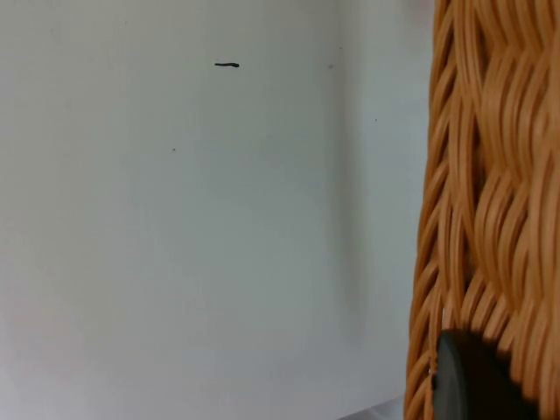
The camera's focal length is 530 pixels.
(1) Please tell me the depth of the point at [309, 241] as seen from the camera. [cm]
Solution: 35 centimetres
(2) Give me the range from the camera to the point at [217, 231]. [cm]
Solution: 32 centimetres
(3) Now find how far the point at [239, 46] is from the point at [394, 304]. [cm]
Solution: 20 centimetres
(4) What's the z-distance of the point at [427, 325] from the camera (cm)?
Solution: 13 centimetres
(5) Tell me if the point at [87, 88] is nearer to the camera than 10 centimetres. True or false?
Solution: false
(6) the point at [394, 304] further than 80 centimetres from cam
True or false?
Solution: false
